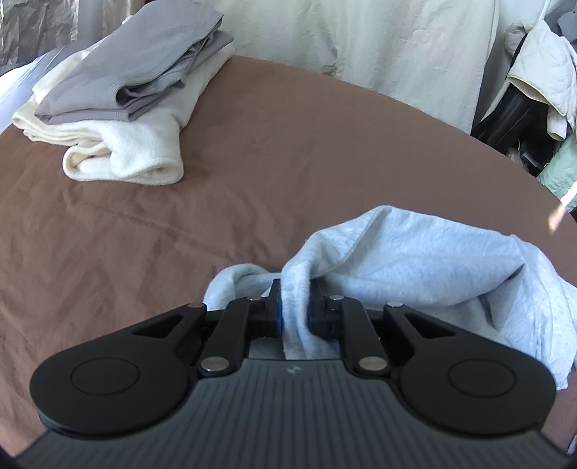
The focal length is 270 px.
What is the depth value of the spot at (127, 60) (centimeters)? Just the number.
24.7
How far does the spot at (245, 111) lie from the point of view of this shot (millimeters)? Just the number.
357
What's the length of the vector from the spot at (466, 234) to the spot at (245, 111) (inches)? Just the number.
12.6
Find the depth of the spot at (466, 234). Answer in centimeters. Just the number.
17.4
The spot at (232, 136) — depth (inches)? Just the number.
12.8
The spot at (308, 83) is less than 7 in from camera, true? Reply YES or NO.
NO
